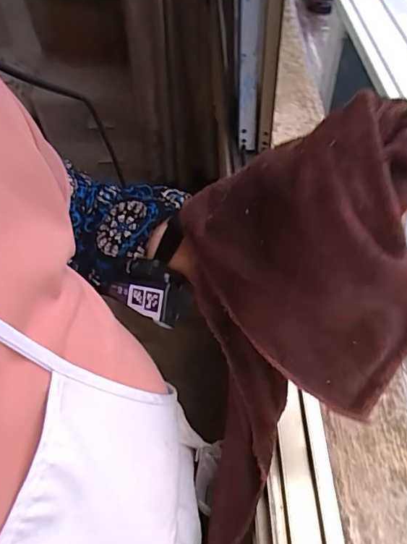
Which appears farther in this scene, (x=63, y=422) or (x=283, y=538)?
(x=283, y=538)

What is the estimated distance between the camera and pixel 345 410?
303 millimetres

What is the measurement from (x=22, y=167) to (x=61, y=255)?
0.05 m

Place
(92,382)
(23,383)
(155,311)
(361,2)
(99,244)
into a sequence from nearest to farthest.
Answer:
(23,383) < (92,382) < (155,311) < (99,244) < (361,2)

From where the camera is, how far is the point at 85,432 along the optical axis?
0.23 meters

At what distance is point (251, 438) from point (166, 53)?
159.3 cm

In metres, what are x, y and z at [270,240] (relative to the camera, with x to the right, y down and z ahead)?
(0.039, -0.018, 0.253)

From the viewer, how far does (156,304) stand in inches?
13.00

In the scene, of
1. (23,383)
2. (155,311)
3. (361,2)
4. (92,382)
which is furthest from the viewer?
(361,2)

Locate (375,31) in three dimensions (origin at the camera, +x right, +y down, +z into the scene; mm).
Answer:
(417, -581, 1068)

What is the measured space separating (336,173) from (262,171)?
0.205ft

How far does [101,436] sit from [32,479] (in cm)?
4.3

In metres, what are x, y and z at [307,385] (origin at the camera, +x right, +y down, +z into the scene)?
(0.074, 0.081, 0.308)

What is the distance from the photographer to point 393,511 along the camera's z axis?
392mm

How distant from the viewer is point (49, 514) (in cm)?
20.4

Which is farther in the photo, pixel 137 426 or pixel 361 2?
pixel 361 2

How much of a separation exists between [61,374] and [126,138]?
1.76 metres

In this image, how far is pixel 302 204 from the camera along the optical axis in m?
0.23

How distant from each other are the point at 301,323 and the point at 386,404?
241mm

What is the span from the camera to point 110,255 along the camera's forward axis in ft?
1.18

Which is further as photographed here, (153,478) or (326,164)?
(153,478)

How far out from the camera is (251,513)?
38.7 centimetres

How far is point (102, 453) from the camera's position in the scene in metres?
0.23
